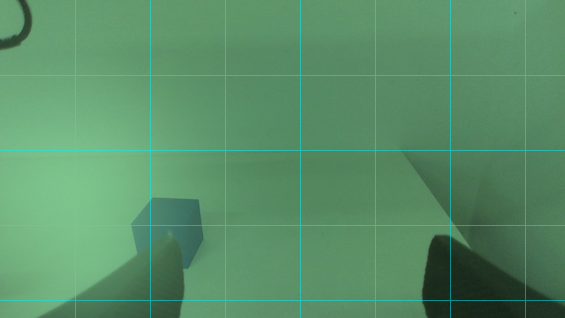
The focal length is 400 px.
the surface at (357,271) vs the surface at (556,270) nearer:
The surface at (357,271).
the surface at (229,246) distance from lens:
429 mm.
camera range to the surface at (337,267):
403 mm.
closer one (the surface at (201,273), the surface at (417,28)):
The surface at (201,273).
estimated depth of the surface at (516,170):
592 mm.
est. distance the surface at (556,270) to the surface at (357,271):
290 mm.
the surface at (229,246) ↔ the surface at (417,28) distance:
413 mm.
